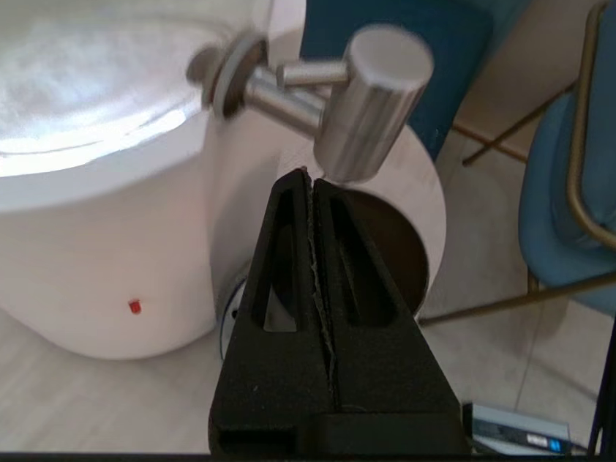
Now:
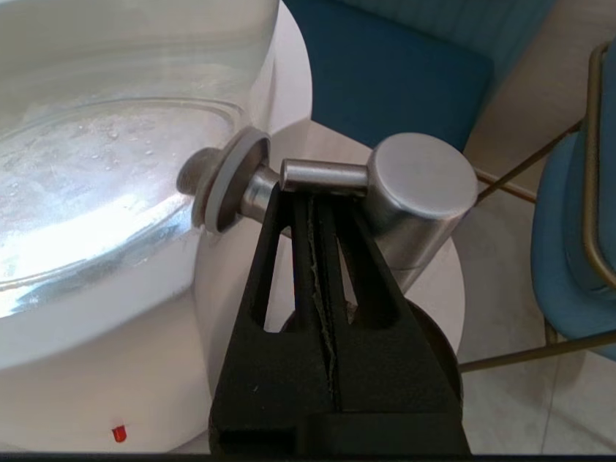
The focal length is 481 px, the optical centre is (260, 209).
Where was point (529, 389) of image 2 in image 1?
[511, 339]
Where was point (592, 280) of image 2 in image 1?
[573, 230]
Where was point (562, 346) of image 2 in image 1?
[543, 294]
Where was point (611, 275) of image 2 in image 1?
[590, 223]
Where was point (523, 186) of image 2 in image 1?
[517, 146]
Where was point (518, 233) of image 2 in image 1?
[509, 193]
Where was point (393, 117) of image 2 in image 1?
hidden
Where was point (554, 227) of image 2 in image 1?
[543, 182]
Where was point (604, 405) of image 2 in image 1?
[580, 354]
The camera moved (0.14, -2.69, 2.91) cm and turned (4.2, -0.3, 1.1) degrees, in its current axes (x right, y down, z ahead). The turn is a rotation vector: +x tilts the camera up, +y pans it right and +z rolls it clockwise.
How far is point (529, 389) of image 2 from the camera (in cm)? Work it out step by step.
In image 1: (511, 339)
Lens distortion: small
Without the rotation = (511, 339) rotated by (-4.2, 0.3, -1.1) degrees = (523, 373)
Parallax in y = 373 - 389 = -16 px
Pixels from centre = 373 - 209 = 164 px
Depth = (focal length × move down - pixels from centre × move ahead) / parallax = (481 × (-2.69) - 164 × 2.91) / (-16) = (-1293.89 - 477.24) / (-16) = -1771.13 / (-16) = 110.7 cm
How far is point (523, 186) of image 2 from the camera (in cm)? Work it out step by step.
In image 1: (517, 146)
Lens distortion: small
Without the rotation = (517, 146) rotated by (-4.2, 0.3, -1.1) degrees = (517, 177)
Parallax in y = 177 - 186 = -9 px, too small to triangulate
Estimated depth ≈ 133.6 cm
